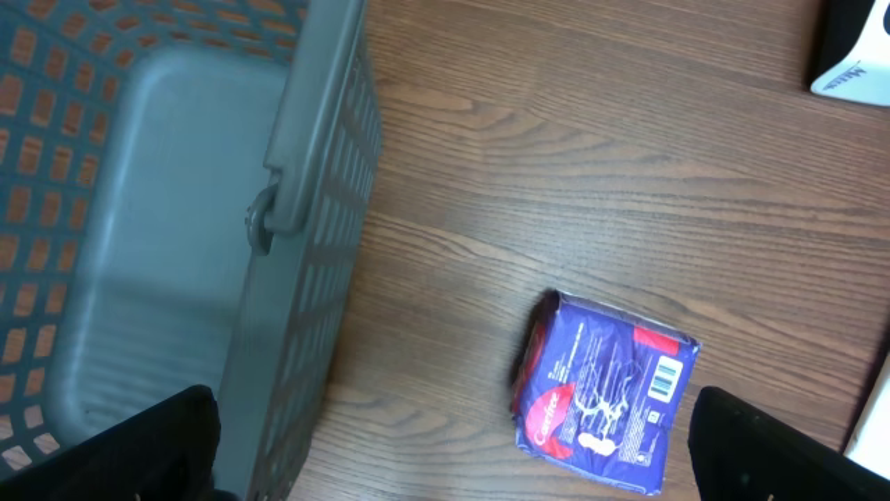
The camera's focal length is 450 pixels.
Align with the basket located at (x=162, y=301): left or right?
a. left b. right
a.
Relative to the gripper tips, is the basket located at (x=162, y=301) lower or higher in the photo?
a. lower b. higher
b.
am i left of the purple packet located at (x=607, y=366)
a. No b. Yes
b.
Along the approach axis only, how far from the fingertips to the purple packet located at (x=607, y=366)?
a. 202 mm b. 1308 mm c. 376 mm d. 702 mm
a.
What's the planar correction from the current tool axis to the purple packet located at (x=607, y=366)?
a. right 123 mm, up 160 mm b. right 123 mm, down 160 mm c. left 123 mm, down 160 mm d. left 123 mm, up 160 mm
b.
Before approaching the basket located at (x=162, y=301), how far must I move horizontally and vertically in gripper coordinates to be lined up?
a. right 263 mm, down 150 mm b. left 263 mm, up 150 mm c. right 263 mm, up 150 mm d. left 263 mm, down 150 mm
d.
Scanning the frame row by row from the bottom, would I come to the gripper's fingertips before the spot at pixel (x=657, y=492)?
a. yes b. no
b.
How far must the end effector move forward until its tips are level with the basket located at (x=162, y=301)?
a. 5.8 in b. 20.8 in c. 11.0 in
c.
